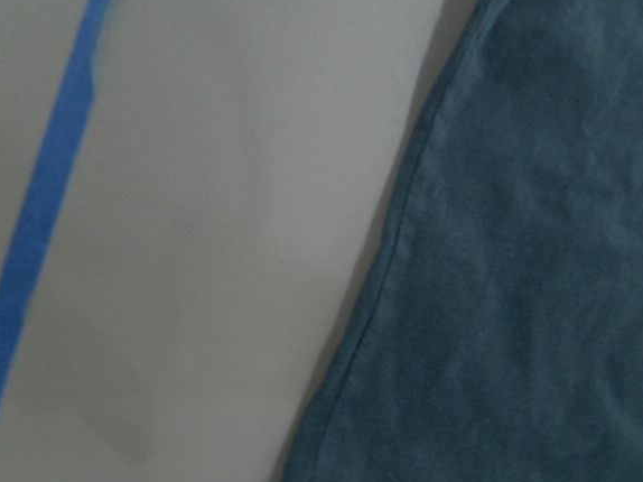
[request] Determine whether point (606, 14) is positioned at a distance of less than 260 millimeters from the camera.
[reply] Yes
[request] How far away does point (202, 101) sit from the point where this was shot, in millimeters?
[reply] Around 162 millimeters
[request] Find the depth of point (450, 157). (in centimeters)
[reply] Around 18.2 centimeters
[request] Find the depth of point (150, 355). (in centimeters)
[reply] Around 16.1 centimeters
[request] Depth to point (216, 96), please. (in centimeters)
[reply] Around 16.3 centimeters
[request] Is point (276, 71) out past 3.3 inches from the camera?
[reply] Yes
